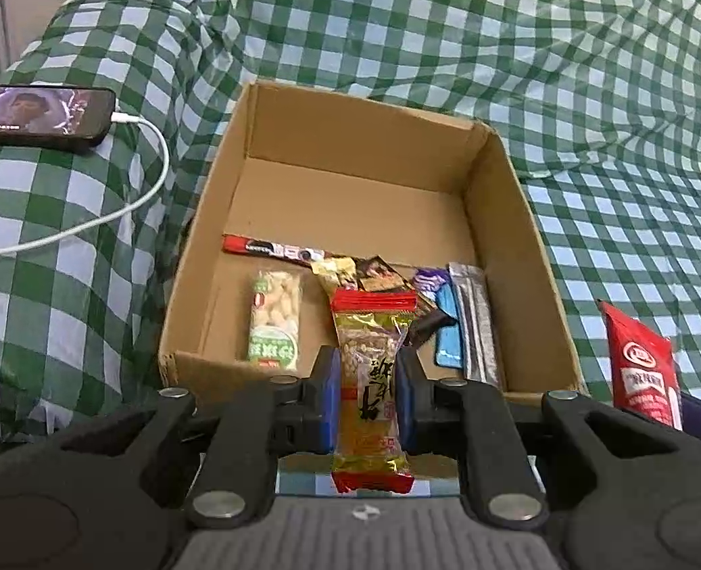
[INFO] pixel (124, 421) camera depth: 3 inches.
[INFO] phone (x, y): (23, 116)
[INFO] open cardboard box (x, y): (496, 191)
[INFO] deeper of pixel (181, 437) and pixel (631, 467): Pixel (181, 437).
